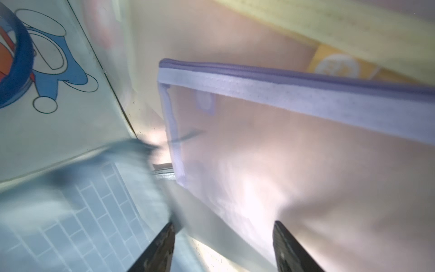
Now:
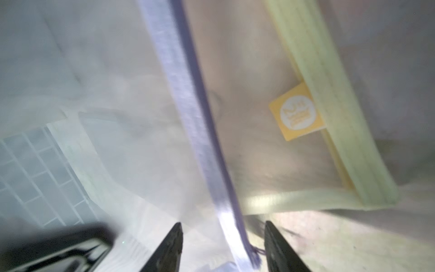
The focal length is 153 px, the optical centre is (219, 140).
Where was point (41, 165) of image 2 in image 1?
[107, 187]
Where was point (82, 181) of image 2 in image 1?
[134, 200]
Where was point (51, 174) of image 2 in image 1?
[114, 194]
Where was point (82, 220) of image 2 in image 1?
[134, 234]
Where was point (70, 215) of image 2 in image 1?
[125, 229]
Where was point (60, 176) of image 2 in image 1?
[119, 195]
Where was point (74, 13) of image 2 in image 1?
[132, 91]
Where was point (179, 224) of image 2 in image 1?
moved
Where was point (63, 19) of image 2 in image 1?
[125, 93]
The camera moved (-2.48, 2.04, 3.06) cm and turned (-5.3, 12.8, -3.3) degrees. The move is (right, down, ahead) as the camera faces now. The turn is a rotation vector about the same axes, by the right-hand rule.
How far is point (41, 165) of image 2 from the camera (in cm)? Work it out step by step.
In image 1: (107, 187)
Lens distortion: small
Without the rotation = (107, 187) rotated by (5.3, -12.8, 3.3) degrees = (44, 172)
Disparity in y = 172 - 165 = 7 px, too small to triangulate
Depth: about 48.2 cm
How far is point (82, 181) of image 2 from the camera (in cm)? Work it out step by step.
In image 1: (134, 200)
Lens distortion: small
Without the rotation = (134, 200) rotated by (5.3, -12.8, 3.3) degrees = (82, 186)
Disparity in y = 186 - 181 = 5 px, too small to triangulate
Depth: about 50.0 cm
